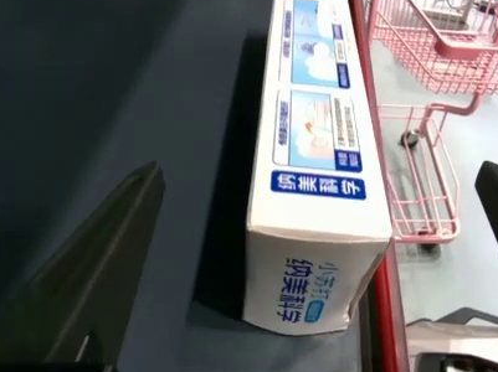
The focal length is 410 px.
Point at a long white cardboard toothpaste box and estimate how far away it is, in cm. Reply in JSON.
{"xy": [319, 230], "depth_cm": 11.1}
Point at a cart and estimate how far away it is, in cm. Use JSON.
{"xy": [471, 10], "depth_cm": 236.3}
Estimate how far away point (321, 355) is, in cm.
14.6
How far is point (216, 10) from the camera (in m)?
0.35
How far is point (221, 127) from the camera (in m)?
0.24
